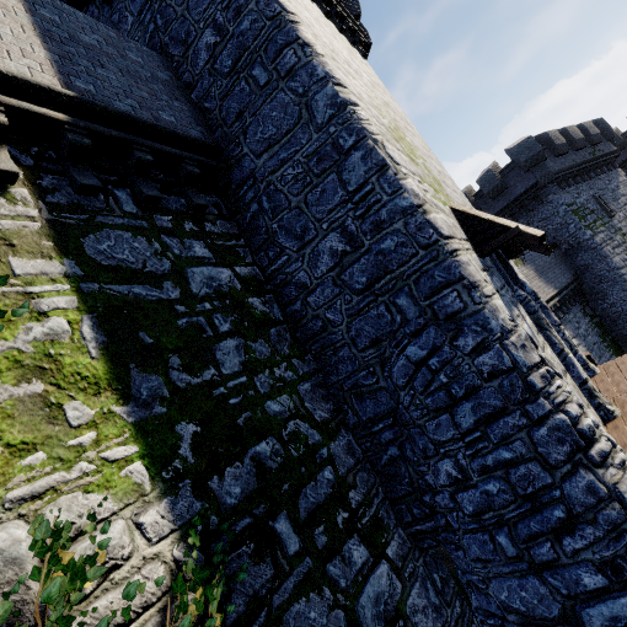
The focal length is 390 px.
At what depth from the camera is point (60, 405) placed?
140 inches

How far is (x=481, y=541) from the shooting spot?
18.1 feet

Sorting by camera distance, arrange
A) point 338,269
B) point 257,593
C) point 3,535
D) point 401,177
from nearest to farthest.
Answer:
1. point 3,535
2. point 257,593
3. point 401,177
4. point 338,269

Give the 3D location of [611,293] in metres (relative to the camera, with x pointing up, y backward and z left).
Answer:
(1.28, -24.99, -18.02)

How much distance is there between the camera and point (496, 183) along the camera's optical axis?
27.7m

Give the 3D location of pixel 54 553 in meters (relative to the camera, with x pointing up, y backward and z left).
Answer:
(-1.70, -2.73, 1.84)

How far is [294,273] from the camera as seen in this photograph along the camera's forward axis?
7.10m

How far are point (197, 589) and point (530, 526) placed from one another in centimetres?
403

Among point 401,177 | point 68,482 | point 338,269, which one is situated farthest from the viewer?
point 338,269

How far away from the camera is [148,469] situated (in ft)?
12.7

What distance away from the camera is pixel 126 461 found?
12.3 feet

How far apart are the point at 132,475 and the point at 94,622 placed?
111 cm

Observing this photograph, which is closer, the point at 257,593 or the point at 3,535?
the point at 3,535

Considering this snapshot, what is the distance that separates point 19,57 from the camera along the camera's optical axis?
4.75m

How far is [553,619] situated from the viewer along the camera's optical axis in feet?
16.2

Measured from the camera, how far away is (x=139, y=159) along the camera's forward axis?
19.0 feet

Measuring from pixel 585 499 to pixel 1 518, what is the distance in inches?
238

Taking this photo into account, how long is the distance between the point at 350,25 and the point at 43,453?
53.6ft

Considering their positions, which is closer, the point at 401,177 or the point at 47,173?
the point at 47,173

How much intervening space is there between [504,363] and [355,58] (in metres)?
10.9

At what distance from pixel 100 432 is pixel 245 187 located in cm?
523

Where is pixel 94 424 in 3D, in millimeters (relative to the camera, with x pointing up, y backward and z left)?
(-1065, -3690, 2116)

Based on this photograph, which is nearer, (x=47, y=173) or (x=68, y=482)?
(x=68, y=482)
